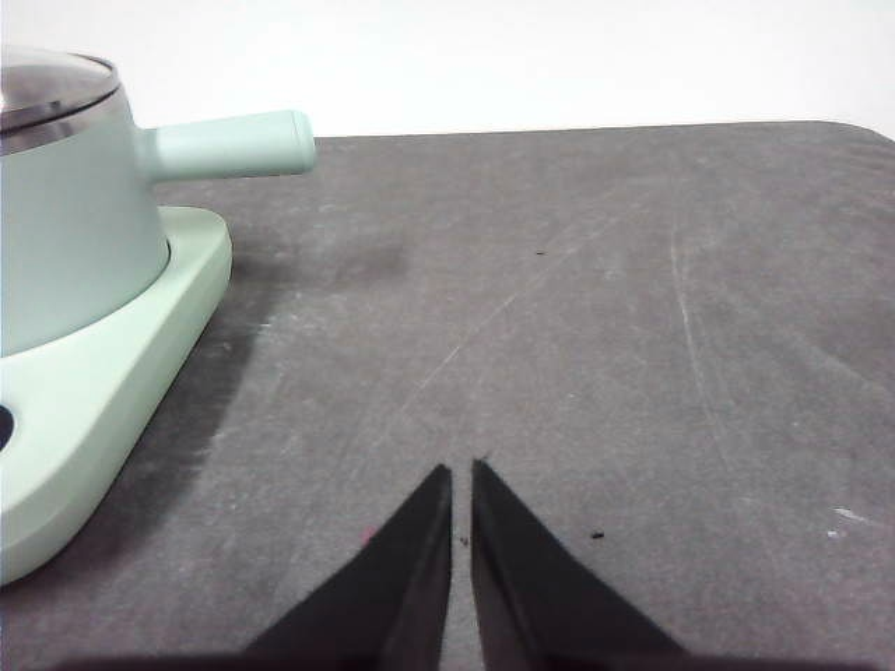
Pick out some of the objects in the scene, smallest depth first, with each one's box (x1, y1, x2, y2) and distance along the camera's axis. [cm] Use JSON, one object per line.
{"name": "light green stove base", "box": [0, 207, 231, 584], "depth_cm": 24.4}
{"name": "light green cooking pot", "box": [0, 48, 315, 355], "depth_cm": 27.5}

